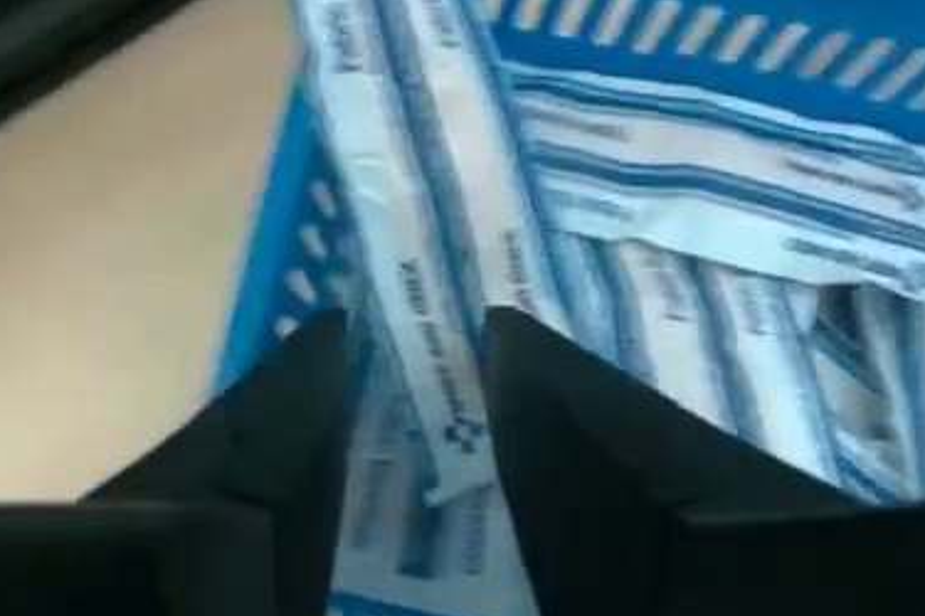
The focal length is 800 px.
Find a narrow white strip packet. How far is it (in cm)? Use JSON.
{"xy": [790, 198], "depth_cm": 13.9}
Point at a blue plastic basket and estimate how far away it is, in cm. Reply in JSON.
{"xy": [723, 6], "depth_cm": 12.4}
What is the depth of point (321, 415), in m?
0.075
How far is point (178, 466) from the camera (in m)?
0.063
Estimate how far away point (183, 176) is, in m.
0.170
